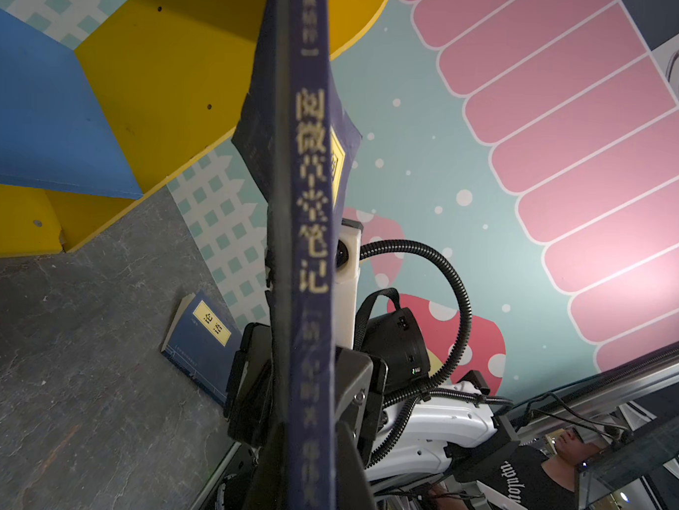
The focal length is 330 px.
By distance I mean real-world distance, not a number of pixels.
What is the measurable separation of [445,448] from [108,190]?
0.497m

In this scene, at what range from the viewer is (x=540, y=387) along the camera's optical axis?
0.719 m

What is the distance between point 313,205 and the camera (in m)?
0.061

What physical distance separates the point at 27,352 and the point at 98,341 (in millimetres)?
83

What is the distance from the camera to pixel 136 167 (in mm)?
393

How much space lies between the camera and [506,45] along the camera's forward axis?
2.201 ft

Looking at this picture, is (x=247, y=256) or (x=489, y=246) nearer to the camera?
(x=489, y=246)

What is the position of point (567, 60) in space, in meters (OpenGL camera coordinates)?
(0.421, 0.339, -0.660)

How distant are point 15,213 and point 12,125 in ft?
0.492

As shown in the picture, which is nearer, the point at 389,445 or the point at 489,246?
the point at 389,445

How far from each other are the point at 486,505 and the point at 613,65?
0.834 m

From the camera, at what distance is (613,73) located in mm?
653

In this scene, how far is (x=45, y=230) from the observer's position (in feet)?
1.274

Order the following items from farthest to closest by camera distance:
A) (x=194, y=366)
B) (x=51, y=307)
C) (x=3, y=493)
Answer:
(x=194, y=366) > (x=51, y=307) > (x=3, y=493)

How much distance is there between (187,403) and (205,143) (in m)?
0.364

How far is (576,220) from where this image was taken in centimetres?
68.1

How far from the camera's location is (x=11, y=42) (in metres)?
0.305

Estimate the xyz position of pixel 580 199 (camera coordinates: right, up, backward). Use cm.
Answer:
(45.4, 9.8, -67.7)

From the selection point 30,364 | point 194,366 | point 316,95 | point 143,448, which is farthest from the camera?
point 194,366

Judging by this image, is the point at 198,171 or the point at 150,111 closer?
the point at 150,111

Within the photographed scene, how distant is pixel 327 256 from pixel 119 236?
0.588m

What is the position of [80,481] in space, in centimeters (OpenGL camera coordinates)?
(-26.5, -21.5, -31.4)

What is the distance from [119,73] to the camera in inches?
15.33
